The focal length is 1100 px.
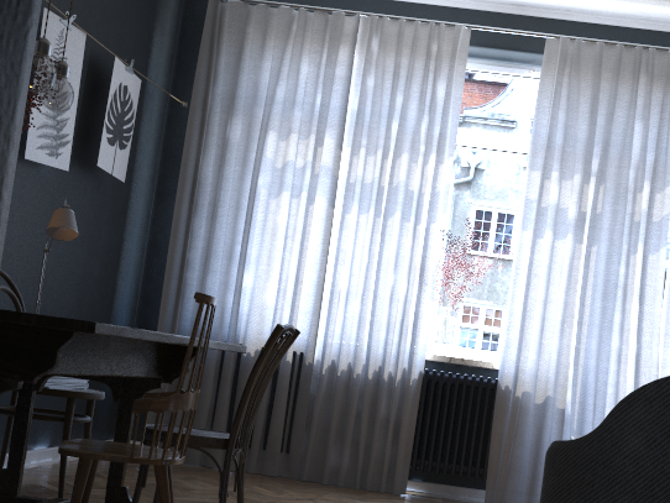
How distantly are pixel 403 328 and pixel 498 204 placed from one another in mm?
1062

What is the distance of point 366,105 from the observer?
259 inches

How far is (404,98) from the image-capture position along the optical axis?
21.3 feet

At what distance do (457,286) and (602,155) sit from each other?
47.2 inches

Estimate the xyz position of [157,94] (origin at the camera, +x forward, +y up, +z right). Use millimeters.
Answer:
(6748, 928, -1045)

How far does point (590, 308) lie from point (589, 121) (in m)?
1.10

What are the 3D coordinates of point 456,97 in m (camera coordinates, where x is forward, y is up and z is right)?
(6.50, 0.91, 0.72)

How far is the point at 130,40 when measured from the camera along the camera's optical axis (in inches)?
245

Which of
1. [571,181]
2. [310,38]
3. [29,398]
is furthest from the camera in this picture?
[310,38]

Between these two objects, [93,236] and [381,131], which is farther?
[381,131]

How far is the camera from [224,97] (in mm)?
6692

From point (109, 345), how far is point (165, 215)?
3323mm

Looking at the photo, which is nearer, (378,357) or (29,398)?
(29,398)

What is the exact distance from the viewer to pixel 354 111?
6.58 meters

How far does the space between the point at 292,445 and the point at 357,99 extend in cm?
207

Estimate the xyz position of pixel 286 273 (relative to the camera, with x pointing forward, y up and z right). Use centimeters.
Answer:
(653, -13, -28)

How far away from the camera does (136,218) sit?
663 centimetres

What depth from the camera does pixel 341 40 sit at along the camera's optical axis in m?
6.67

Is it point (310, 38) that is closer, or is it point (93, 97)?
point (93, 97)

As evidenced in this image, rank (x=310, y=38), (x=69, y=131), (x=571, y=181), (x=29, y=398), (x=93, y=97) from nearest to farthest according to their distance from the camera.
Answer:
(x=29, y=398) → (x=69, y=131) → (x=93, y=97) → (x=571, y=181) → (x=310, y=38)

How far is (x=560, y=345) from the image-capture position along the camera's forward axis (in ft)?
20.3

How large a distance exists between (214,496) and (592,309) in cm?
241

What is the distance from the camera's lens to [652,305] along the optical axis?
6114 mm
